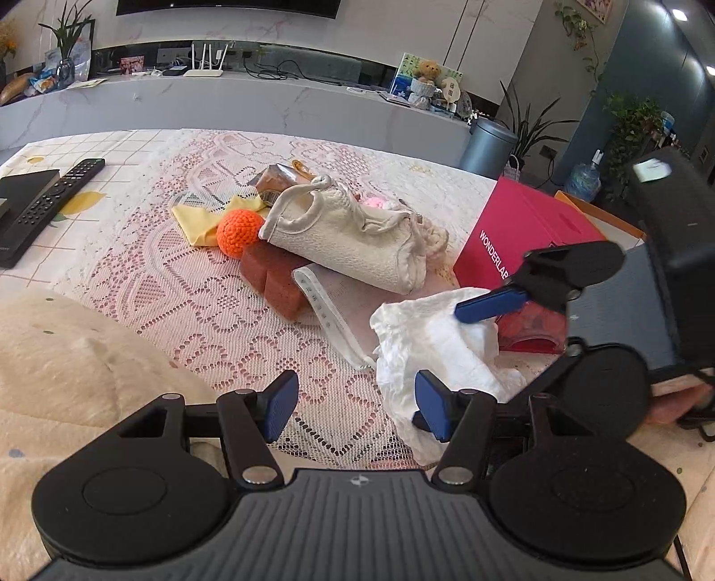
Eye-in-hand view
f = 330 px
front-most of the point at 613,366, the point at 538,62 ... The point at 613,366
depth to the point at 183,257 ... 264 millimeters
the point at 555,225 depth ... 235 millimeters
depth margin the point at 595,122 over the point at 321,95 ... 429 millimeters
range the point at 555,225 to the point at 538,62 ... 2252 millimeters
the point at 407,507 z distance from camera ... 54 millimeters
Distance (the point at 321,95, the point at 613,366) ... 1688 millimeters
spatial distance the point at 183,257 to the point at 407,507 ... 277 millimeters
